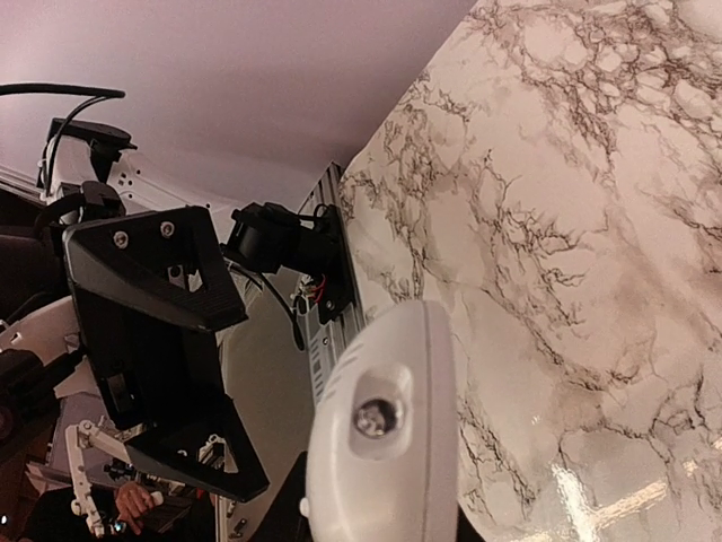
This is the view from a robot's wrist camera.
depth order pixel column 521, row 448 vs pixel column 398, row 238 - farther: Pixel column 398, row 238.
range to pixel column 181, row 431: 17.0 cm.
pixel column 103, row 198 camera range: 24.6 cm.
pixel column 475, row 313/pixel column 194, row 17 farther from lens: Pixel column 194, row 17.
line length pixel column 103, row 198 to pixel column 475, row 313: 30.6 cm.
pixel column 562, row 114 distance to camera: 28.2 cm.
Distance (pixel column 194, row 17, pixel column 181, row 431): 56.5 cm.
